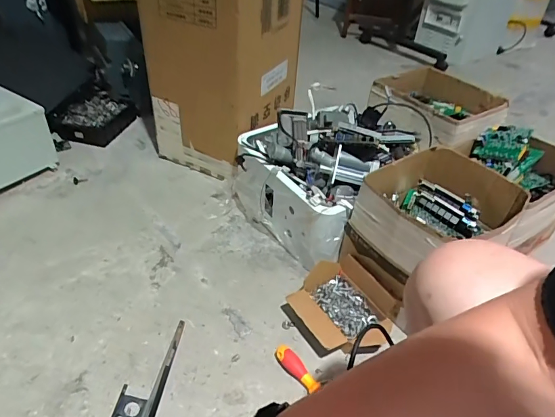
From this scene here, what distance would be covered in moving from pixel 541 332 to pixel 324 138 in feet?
2.349

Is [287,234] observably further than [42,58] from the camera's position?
No

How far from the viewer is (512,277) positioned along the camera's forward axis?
389 mm

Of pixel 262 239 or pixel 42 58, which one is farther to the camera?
pixel 42 58

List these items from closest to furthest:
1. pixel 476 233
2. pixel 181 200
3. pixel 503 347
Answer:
pixel 503 347, pixel 476 233, pixel 181 200

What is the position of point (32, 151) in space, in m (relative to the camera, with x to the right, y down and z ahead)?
(-0.678, -0.156, 1.154)

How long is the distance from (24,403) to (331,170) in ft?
2.485

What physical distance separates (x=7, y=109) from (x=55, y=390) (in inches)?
29.17

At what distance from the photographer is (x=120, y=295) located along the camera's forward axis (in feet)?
3.071

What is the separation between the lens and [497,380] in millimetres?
297

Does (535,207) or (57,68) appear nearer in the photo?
(535,207)

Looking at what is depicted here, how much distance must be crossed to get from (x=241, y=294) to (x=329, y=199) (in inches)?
11.83

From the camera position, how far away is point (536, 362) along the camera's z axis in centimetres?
29.4

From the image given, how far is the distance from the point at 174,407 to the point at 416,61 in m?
1.575

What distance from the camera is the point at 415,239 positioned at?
786 mm

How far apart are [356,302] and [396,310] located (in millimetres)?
91

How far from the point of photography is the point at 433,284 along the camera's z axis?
397 mm

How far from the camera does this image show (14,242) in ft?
3.408

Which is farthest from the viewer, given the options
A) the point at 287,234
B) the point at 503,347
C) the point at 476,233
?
the point at 287,234

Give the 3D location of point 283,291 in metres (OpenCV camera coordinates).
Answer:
(0.014, 0.196, 0.986)

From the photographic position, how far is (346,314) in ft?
3.004

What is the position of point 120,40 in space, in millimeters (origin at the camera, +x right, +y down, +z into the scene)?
(-484, -519, 1289)

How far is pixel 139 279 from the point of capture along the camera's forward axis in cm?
97.6
